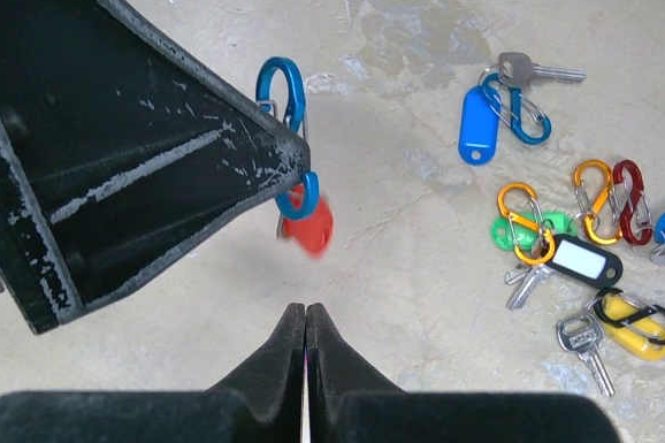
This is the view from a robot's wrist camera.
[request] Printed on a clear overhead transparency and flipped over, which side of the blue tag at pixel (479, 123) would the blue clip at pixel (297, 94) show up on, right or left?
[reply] right
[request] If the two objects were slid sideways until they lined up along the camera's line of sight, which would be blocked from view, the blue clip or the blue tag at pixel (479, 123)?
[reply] the blue tag
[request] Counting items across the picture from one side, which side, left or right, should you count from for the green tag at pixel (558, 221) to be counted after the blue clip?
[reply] left
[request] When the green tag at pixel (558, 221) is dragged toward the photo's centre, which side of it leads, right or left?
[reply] left
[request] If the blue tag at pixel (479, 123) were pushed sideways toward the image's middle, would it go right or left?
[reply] left
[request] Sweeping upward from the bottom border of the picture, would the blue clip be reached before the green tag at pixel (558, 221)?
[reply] no
